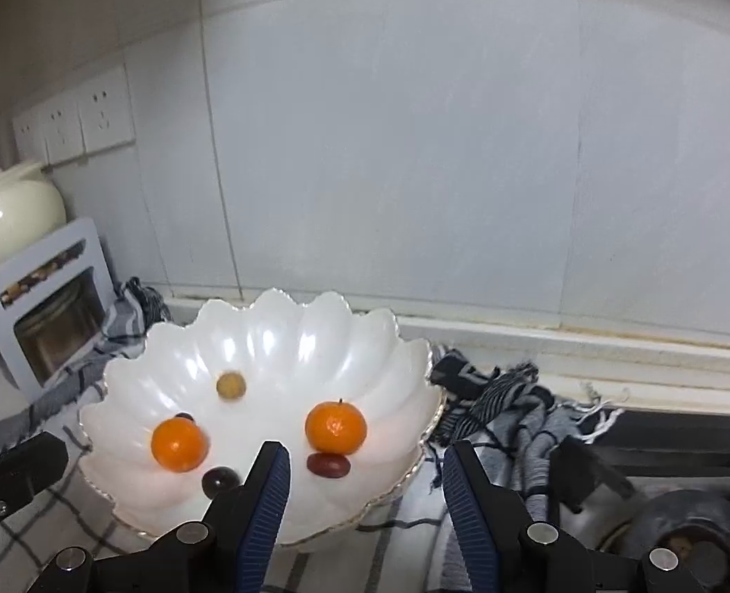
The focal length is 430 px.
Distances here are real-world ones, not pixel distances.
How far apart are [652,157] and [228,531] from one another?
38.9 centimetres

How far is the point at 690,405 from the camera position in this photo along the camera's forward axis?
336 mm

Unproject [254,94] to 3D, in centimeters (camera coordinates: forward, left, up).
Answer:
(36.1, 10.2, 19.1)

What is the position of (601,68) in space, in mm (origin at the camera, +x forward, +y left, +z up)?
(273, -189, 190)

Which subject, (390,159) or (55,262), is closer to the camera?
(390,159)

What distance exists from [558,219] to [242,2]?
34.9 centimetres

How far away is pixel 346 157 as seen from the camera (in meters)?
0.371

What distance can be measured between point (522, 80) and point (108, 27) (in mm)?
434

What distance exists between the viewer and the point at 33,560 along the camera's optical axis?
216 mm

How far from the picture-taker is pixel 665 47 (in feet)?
0.800

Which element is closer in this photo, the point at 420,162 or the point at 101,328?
the point at 420,162

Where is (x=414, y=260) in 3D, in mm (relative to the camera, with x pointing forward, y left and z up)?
(403, -46, 35)

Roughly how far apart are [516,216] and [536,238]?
0.027 meters

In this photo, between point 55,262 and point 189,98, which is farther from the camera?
point 55,262

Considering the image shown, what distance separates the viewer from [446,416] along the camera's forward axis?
343 millimetres

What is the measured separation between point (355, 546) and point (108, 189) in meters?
0.479

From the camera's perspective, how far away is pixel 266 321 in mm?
421

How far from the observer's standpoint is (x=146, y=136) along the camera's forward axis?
406 mm

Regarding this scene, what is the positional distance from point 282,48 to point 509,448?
390mm

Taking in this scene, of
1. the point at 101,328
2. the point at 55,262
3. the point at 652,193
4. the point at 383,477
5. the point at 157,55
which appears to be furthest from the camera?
the point at 101,328

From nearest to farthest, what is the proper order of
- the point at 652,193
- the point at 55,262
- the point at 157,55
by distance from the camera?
1. the point at 652,193
2. the point at 157,55
3. the point at 55,262

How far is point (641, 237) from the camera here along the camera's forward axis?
0.328 m

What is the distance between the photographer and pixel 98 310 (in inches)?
18.91
